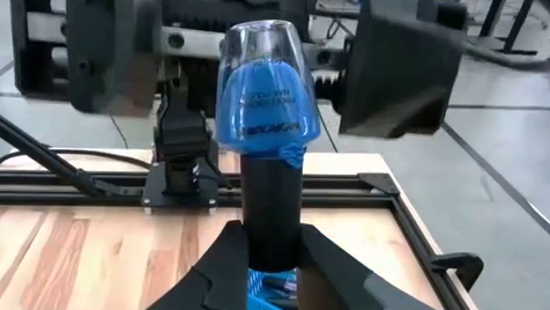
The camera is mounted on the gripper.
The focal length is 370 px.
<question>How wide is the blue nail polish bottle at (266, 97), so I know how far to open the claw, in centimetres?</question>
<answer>2.2 cm</answer>
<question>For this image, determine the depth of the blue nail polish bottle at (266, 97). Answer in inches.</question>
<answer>3.2 in</answer>
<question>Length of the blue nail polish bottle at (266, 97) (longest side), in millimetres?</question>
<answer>32 mm</answer>
